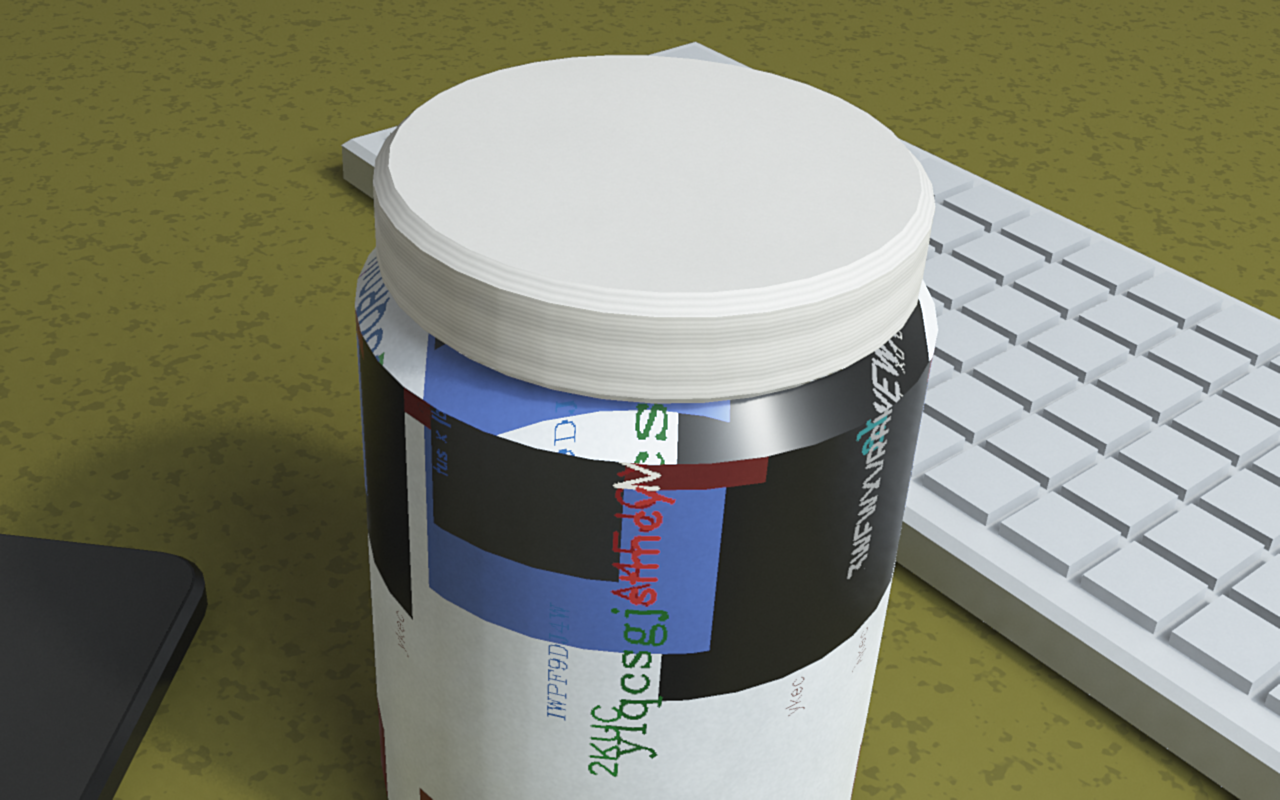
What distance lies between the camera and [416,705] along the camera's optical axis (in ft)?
0.738

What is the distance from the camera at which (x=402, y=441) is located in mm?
200

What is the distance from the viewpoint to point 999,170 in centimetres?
46.7

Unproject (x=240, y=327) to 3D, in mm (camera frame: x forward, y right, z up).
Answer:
(376, -94, 17)

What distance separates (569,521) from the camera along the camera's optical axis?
7.48 inches

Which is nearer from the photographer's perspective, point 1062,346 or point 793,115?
point 793,115

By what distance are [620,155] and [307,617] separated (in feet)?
0.424

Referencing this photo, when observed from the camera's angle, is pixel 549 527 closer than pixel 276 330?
Yes

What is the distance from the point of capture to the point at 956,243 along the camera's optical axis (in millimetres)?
396

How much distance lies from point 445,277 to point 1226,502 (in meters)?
0.189

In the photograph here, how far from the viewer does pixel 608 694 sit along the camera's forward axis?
205 mm

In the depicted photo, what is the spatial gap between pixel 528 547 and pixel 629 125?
59 millimetres

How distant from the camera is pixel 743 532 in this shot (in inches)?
7.56

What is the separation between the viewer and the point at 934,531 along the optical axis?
30.4cm

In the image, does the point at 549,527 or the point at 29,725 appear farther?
the point at 29,725

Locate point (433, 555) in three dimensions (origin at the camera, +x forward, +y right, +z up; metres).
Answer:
(0.205, -0.027, -0.020)

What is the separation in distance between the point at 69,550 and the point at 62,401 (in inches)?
2.49
